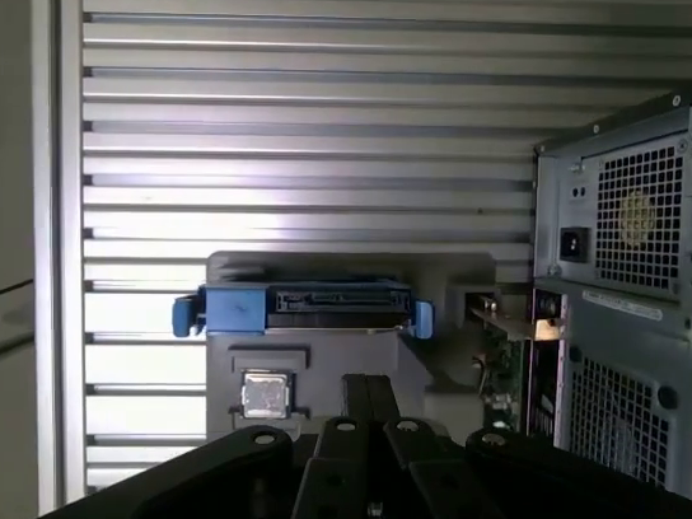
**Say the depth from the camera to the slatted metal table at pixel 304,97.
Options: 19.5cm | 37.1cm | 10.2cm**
37.1cm

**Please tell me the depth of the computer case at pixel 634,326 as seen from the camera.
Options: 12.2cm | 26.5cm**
26.5cm

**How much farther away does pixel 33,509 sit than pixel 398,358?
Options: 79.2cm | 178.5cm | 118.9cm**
79.2cm

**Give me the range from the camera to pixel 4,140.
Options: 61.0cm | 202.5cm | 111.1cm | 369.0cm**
111.1cm

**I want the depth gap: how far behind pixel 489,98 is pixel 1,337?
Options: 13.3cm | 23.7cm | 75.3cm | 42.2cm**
75.3cm

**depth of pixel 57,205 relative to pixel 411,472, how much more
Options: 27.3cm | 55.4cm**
27.3cm

